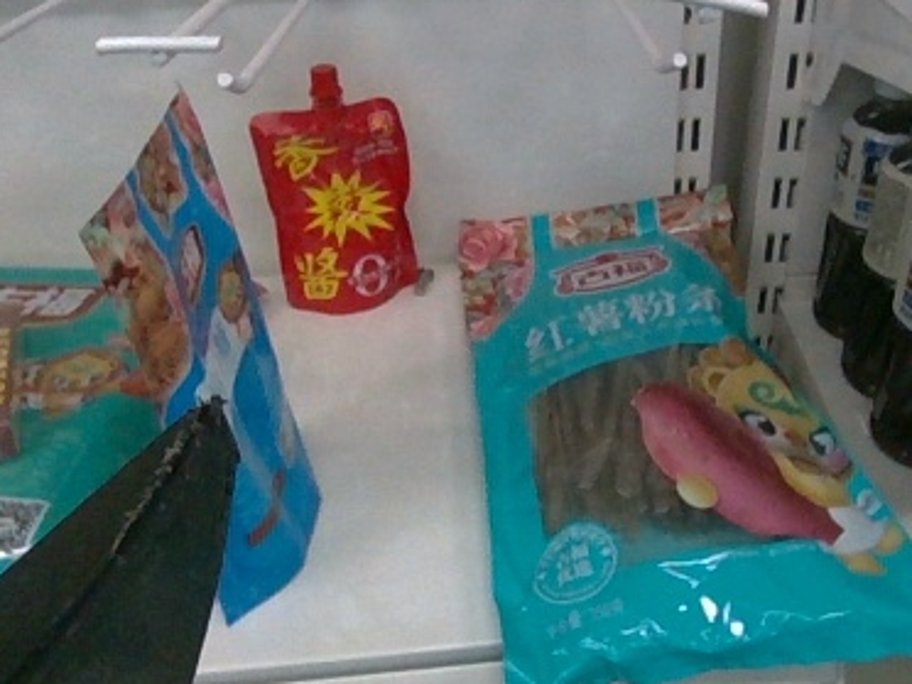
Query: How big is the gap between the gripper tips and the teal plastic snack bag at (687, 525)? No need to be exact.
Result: 15 inches.
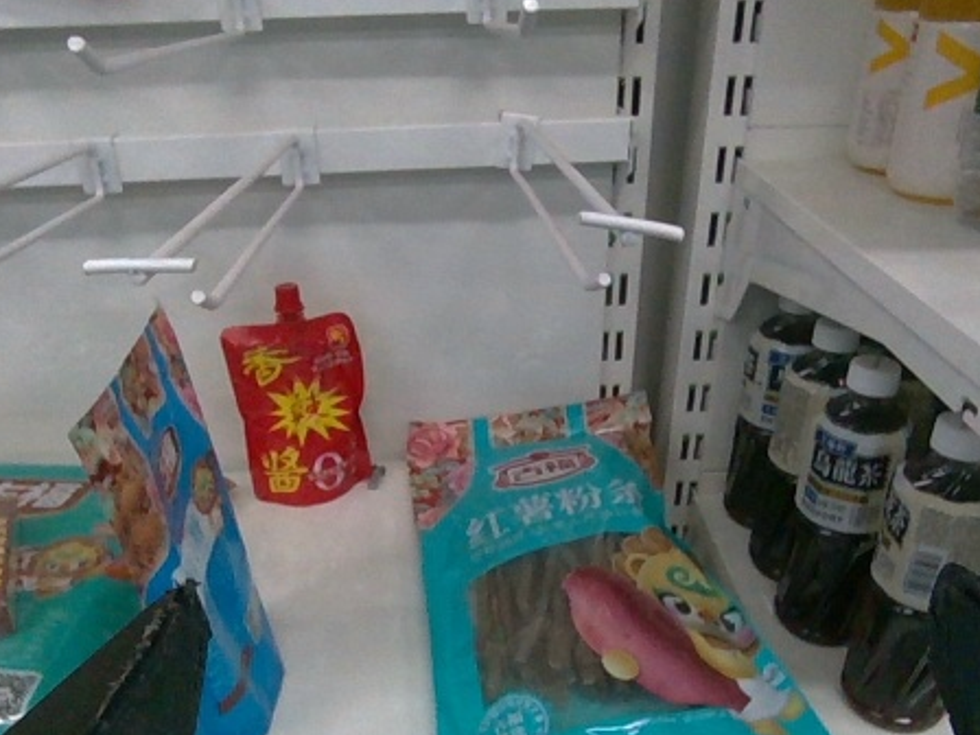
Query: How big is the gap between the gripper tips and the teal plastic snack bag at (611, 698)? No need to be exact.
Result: 15 inches.
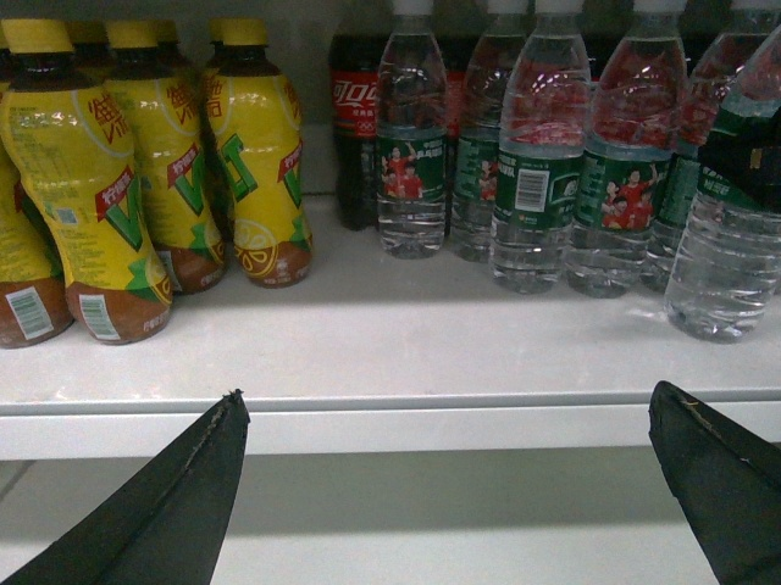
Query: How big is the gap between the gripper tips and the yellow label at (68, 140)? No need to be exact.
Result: 11 inches.
